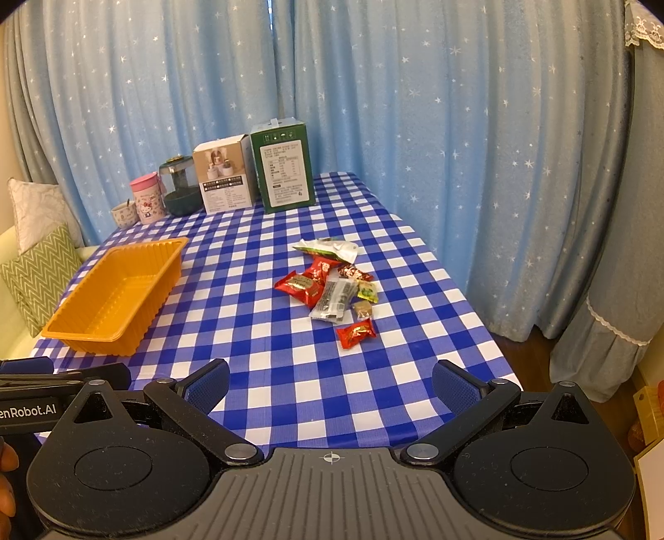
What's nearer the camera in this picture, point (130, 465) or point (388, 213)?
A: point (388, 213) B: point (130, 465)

B

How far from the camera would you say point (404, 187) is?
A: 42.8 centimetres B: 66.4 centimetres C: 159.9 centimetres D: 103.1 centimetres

D

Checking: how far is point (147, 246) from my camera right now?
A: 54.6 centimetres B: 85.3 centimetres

A

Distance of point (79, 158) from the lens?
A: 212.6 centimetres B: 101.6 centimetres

B

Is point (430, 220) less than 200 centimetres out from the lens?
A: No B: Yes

B

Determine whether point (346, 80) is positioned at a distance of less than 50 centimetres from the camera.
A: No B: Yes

A

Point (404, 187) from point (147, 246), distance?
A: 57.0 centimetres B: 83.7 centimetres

B

